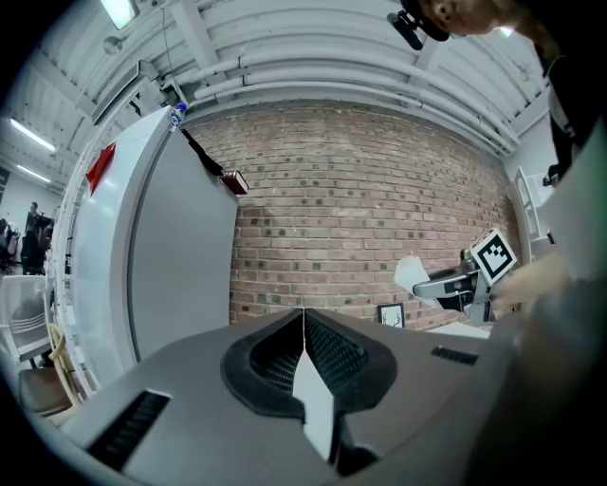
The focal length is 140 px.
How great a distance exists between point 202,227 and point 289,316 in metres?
0.505

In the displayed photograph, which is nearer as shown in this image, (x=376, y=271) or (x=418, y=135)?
(x=376, y=271)

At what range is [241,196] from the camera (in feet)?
2.645

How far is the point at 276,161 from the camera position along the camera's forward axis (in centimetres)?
83.7

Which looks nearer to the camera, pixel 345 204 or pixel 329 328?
pixel 329 328

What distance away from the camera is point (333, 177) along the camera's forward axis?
80.5 centimetres

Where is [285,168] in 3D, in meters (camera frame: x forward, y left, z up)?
(0.826, 0.106, 0.448)

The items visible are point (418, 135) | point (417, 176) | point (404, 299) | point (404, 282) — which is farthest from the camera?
point (418, 135)

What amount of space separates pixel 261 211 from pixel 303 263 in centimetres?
37.6

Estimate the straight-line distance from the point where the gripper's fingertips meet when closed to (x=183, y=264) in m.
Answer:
0.441

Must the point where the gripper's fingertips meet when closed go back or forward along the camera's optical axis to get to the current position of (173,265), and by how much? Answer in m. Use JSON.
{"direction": "forward", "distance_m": 0.206}

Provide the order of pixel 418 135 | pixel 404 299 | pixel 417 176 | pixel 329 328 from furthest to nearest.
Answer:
pixel 418 135 → pixel 417 176 → pixel 404 299 → pixel 329 328

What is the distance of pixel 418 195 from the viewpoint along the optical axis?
0.770 m

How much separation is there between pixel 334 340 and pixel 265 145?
3.621ft

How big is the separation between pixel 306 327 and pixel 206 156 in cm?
59.0

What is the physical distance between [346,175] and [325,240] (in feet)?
1.406

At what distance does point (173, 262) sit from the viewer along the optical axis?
1.035ft

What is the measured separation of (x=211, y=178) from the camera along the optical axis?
479 millimetres

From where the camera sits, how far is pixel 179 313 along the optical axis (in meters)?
0.319

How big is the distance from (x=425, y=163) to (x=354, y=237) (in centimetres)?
87.4

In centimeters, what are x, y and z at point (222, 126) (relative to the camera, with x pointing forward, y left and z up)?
(93.6, 67.9, 97.6)

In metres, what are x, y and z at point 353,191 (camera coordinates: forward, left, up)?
(0.786, -0.298, 0.291)

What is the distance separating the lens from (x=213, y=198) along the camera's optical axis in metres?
0.507

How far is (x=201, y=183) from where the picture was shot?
421mm

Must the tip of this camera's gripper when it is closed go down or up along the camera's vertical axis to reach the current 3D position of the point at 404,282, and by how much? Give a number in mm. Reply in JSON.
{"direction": "down", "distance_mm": 29}

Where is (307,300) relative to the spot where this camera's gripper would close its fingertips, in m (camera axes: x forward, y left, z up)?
(0.587, -0.021, -0.249)

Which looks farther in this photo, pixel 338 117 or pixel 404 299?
pixel 338 117
